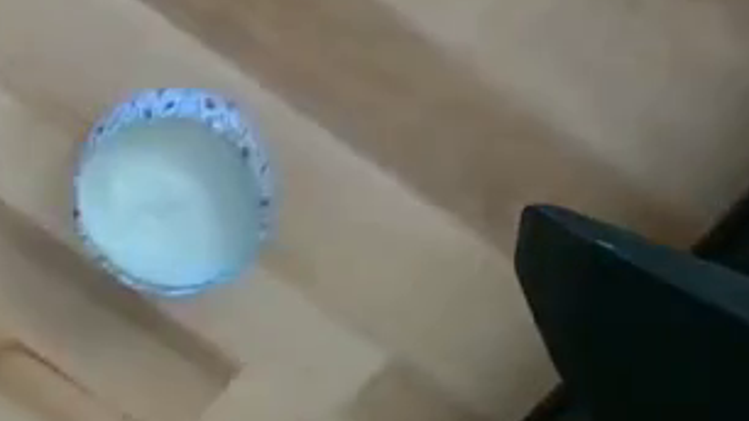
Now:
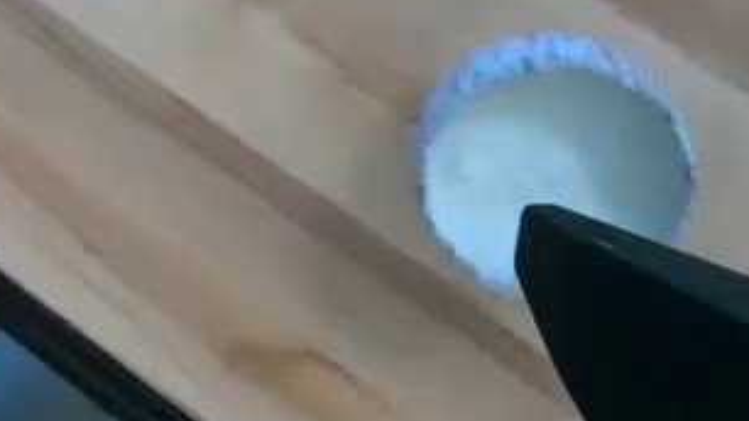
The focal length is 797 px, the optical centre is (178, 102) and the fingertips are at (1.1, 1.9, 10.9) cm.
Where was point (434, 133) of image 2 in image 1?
[83, 167]
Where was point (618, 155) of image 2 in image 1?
[215, 185]
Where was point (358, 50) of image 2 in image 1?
[45, 93]
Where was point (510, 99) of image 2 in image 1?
[136, 142]
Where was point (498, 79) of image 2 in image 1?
[126, 126]
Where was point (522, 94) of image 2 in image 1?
[144, 138]
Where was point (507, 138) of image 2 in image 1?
[141, 171]
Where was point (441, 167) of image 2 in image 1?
[90, 195]
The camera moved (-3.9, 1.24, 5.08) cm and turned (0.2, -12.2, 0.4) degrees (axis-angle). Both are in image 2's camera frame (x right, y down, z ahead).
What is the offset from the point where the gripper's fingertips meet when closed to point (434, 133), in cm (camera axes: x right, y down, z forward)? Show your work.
In image 1: (83, 167)
Lens distortion: small
Corrected for the turn = (83, 167) rotated by (-0.2, 12.2, -0.4) degrees = (254, 170)
Disparity in x = 254 - 434 = -180 px
Pixels from centre = 254 - 178 = 76 px
Depth = (focal length × move right - pixels from centre × move ahead) / disparity = (797 × (-3.9) - 76 × 5.08) / (-180) = (-3108.3 - 386.08) / (-180) = -3494.38 / (-180) = 19.4 cm
Right of the camera = (x - centre x) × depth / focal length = (434 - 178) × 19.4 / 797 = 6.2 cm
Down from the camera = (y - centre y) × depth / focal length = (133 - 102) × 19.4 / 797 = 0.8 cm
Offset = (right, down, depth) - fingertips = (6.2, 0.8, 19.4) - (1.1, 1.9, 10.9) = (5.1, -1.1, 8.5) cm
Between the fingers? no
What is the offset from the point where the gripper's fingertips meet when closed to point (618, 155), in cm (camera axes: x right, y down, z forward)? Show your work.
In image 1: (215, 185)
Lens distortion: small
Corrected for the turn = (215, 185) rotated by (-0.2, 12.2, -0.4) degrees = (390, 190)
Disparity in x = 390 - 618 = -228 px
Pixels from centre = 390 - 178 = 212 px
Depth = (focal length × move right - pixels from centre × move ahead) / disparity = (797 × (-3.9) - 212 × 5.08) / (-228) = (-3108.3 - 1076.96) / (-228) = -4185.26 / (-228) = 18.4 cm
Right of the camera = (x - centre x) × depth / focal length = (618 - 178) × 18.4 / 797 = 10.2 cm
Down from the camera = (y - centre y) × depth / focal length = (155 - 102) × 18.4 / 797 = 1.2 cm
Offset = (right, down, depth) - fingertips = (10.2, 1.2, 18.4) - (1.1, 1.9, 10.9) = (9.1, -0.7, 7.5) cm
Between the fingers? no
